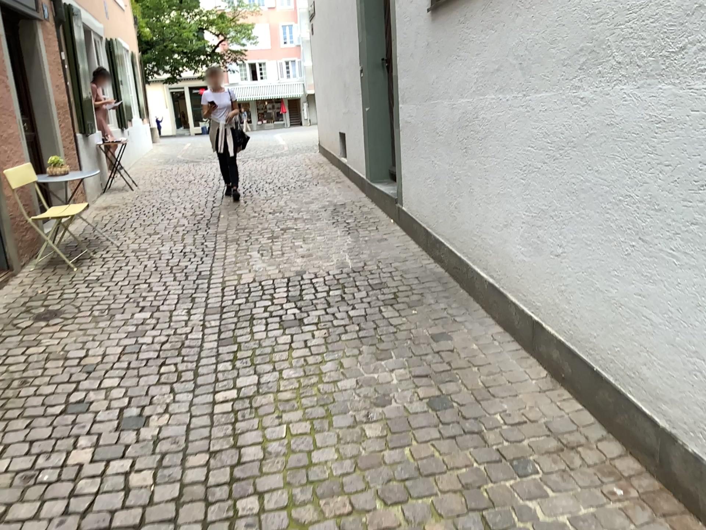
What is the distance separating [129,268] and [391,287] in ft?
7.30

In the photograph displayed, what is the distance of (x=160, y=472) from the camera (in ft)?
7.23

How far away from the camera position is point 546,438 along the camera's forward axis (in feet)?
7.16

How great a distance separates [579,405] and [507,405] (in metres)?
0.28

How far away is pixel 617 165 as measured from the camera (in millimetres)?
1995

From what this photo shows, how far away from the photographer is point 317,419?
2451 mm

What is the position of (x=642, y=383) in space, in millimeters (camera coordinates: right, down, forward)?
(991, 397, 1969)

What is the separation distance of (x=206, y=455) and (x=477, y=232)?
1949 millimetres

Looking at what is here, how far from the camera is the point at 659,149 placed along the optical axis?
1777 millimetres

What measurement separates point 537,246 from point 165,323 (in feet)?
7.33

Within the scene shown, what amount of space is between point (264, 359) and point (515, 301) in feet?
4.30

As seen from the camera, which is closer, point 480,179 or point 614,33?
point 614,33

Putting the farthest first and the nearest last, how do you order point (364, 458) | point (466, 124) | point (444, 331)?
1. point (466, 124)
2. point (444, 331)
3. point (364, 458)

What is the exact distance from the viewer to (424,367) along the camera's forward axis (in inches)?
110

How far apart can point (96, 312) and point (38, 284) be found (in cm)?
93

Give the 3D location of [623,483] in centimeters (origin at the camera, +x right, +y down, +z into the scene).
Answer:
(91, 71, 193)

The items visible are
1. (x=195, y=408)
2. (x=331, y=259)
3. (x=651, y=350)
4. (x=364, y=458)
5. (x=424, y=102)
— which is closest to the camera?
(x=651, y=350)

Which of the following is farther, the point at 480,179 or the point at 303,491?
the point at 480,179

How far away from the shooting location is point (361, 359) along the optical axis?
294 centimetres

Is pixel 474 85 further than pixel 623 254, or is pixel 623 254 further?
pixel 474 85

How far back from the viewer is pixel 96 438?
2439mm

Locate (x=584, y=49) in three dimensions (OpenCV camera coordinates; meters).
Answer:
(0.86, -0.78, 2.13)

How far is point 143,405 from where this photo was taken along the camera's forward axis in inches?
105
